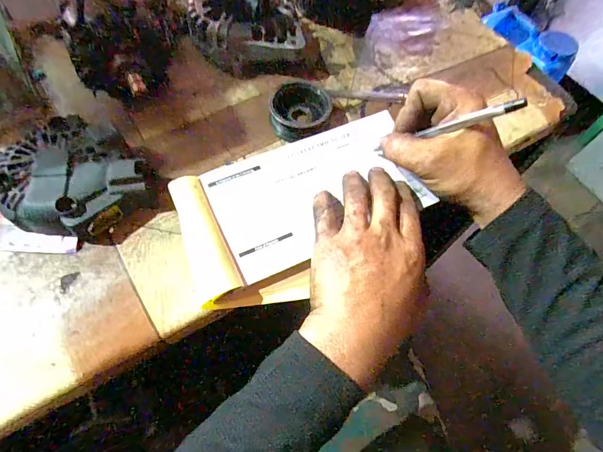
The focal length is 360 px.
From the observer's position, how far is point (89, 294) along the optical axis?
294mm

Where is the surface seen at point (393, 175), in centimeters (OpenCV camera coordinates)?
(8.9, -4.9, 35.5)

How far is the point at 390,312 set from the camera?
0.871 feet

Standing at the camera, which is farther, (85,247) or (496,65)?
(496,65)

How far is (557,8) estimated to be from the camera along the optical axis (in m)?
1.362

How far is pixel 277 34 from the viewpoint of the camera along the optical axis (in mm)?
389

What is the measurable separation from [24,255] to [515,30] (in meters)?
1.469

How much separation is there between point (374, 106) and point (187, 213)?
0.771 feet

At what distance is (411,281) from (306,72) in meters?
0.271

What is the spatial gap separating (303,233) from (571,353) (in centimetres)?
23.7

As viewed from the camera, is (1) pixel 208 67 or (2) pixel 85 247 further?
(1) pixel 208 67

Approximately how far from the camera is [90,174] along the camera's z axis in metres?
0.303

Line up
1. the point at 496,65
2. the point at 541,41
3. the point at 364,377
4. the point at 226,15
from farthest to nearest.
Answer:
1. the point at 541,41
2. the point at 496,65
3. the point at 226,15
4. the point at 364,377

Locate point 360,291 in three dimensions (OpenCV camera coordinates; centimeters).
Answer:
(4.3, 4.8, 26.3)

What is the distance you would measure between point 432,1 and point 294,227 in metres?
0.403

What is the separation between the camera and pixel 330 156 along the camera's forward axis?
0.353 m

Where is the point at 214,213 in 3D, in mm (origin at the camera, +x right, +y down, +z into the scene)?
(-77, -10, 318)

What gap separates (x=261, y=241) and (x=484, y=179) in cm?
19.1

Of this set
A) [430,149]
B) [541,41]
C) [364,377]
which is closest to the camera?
[364,377]

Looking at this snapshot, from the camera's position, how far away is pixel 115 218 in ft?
1.010

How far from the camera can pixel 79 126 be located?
0.332 m

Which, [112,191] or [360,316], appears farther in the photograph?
[112,191]

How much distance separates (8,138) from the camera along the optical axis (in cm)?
36.2
